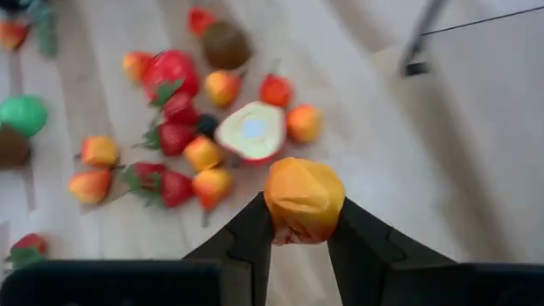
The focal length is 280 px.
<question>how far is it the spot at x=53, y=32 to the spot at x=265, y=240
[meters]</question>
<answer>0.422 m.</answer>
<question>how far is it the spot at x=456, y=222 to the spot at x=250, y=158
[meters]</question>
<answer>0.168 m.</answer>
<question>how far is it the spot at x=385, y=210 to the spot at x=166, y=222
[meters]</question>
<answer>0.188 m.</answer>
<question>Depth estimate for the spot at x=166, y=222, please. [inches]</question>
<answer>9.9 in.</answer>
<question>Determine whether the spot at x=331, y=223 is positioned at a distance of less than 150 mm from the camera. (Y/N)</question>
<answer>Y.</answer>
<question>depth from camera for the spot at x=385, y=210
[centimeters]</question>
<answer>22.8 cm.</answer>
